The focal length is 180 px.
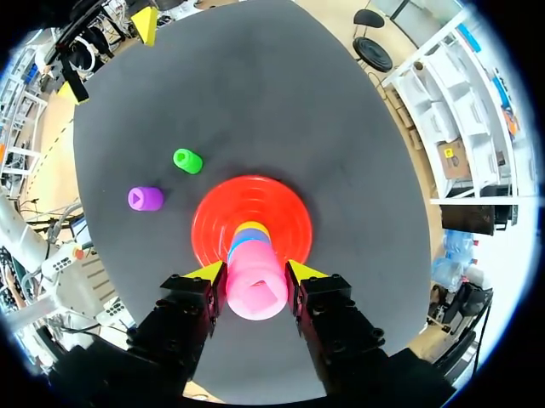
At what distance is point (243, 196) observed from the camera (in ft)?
0.773

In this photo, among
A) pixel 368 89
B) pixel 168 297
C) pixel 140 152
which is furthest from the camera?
pixel 368 89

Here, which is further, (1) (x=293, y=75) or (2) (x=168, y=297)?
(1) (x=293, y=75)

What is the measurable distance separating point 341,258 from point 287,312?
0.128 m

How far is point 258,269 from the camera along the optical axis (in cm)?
9.1

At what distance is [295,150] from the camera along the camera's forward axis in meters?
0.262

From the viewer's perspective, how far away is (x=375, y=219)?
0.267 meters

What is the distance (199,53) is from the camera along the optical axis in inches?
10.10

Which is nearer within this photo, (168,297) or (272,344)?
(168,297)

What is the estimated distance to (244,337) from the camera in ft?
0.829

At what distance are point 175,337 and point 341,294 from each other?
0.075 metres

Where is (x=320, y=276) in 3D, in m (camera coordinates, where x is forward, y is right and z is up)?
(0.087, 0.031, -0.042)

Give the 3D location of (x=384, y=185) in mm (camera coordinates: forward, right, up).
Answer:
(269, 219, 23)

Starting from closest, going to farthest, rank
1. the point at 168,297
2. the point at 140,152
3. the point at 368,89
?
the point at 168,297 < the point at 140,152 < the point at 368,89

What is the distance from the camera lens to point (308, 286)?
0.255 feet

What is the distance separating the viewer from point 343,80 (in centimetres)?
26.9

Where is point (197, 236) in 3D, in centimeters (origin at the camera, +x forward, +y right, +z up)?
(23.2, -8.9, -5.3)

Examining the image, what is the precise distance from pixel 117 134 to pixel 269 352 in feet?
1.680

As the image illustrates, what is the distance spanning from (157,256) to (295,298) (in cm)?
25.5

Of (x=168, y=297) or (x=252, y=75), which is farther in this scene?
(x=252, y=75)

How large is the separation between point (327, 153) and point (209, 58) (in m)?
0.286

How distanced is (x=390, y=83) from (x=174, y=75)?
154.3 centimetres

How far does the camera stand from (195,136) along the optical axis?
0.837 ft
